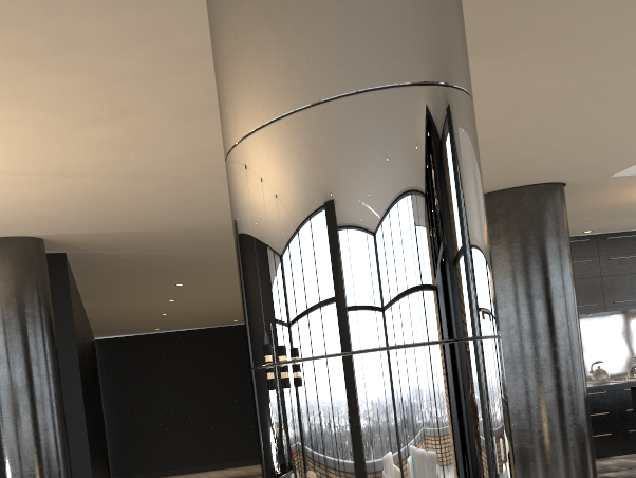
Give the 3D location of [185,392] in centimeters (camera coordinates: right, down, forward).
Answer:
(-253, 290, 1750)

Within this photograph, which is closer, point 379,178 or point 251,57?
point 379,178

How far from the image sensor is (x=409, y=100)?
222 cm

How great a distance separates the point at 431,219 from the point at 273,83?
53 centimetres

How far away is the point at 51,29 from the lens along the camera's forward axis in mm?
3336

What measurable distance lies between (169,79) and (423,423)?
7.62ft

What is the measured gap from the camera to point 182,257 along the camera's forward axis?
8.74 metres

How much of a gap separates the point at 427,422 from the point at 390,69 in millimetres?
811

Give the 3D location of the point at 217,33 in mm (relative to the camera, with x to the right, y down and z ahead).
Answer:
(-274, -547, 2639)

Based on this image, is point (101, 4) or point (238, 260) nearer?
point (238, 260)

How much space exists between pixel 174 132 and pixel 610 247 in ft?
23.7

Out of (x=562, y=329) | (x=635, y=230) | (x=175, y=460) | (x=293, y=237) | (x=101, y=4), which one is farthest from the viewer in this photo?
(x=175, y=460)

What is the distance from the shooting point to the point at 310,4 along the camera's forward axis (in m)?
2.31

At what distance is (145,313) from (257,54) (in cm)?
1154

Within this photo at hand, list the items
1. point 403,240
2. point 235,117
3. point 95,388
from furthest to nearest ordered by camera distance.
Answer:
point 95,388
point 235,117
point 403,240

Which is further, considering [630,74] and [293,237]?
[630,74]

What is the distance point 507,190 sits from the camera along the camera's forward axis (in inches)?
289

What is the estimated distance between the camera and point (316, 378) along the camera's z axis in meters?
2.24

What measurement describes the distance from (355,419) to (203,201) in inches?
173

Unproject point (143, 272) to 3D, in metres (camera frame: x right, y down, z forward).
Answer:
(-1.75, 0.33, 9.39)

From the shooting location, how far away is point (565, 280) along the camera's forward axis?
284 inches

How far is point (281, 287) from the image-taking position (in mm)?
2345

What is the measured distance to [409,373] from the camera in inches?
83.6
